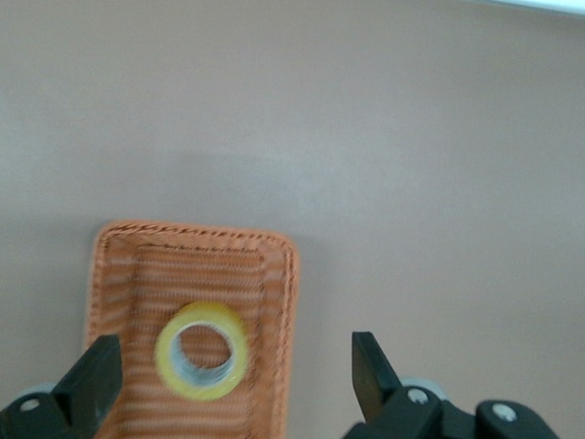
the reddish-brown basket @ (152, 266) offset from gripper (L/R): Left 13.1 centimeters
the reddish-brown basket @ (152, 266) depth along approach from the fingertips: 35.1 centimeters
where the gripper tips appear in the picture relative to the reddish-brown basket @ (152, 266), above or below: Below
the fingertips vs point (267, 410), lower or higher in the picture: Higher
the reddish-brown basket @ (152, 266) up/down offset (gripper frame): Down 7.4 centimeters
